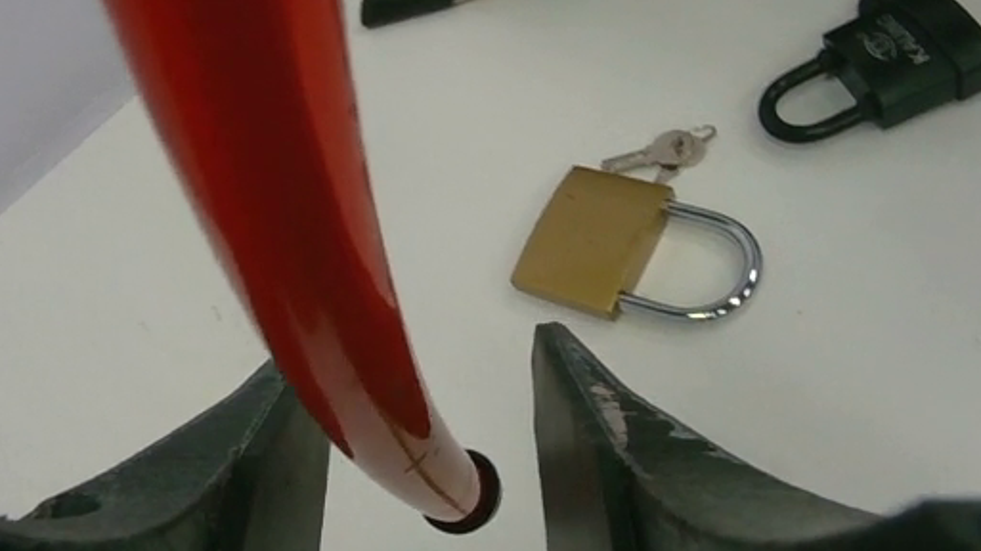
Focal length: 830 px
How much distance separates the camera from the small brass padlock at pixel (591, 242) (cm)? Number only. 36.1
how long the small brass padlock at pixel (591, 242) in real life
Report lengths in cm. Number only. 9.7
